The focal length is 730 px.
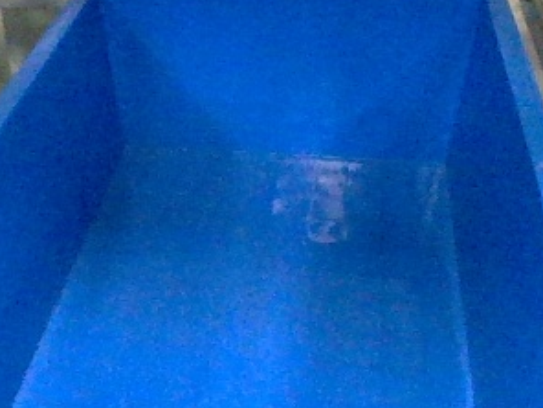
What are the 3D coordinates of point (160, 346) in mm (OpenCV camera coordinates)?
(-84, 107, 543)

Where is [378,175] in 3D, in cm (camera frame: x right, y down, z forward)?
(10.4, -2.8, 73.9)

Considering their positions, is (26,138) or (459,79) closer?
(26,138)

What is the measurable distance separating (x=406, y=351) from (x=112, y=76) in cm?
38.7

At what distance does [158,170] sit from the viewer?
73.8 cm

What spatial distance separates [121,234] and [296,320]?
0.181 metres

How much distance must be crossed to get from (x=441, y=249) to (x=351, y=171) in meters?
0.136

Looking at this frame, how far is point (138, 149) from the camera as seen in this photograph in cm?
76.7

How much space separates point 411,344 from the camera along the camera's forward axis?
557 millimetres

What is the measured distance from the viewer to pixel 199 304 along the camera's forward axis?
580 millimetres

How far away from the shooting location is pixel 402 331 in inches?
22.30

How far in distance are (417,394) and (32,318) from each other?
0.283 meters

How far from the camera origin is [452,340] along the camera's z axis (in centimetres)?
56.3

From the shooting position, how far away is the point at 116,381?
0.513 m

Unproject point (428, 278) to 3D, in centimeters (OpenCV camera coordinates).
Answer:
(12.8, 6.2, 61.7)

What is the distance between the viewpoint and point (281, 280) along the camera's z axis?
607 mm

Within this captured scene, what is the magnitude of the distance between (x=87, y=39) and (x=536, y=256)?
421 mm

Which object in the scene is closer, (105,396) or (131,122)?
(105,396)

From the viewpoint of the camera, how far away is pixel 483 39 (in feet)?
2.152

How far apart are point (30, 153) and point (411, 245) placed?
332 millimetres
